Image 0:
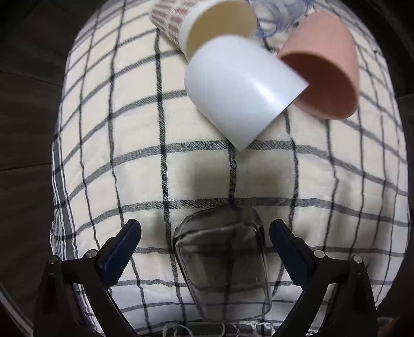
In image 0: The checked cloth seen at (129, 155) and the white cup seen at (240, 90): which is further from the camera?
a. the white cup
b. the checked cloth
b. the checked cloth
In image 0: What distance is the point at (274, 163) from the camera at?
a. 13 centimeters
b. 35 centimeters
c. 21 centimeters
a. 13 centimeters
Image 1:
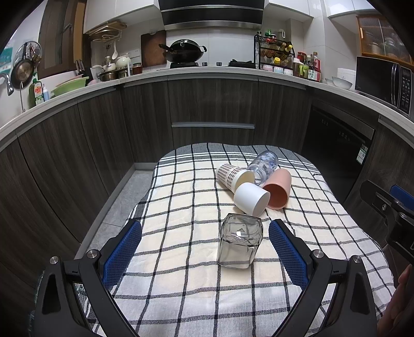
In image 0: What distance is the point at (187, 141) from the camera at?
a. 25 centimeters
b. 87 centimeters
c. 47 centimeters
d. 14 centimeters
d. 14 centimeters
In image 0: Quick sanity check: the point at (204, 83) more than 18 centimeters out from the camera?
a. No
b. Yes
a. No
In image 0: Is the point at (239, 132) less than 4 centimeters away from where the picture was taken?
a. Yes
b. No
b. No
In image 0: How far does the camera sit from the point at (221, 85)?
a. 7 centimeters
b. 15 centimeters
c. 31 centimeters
a. 7 centimeters
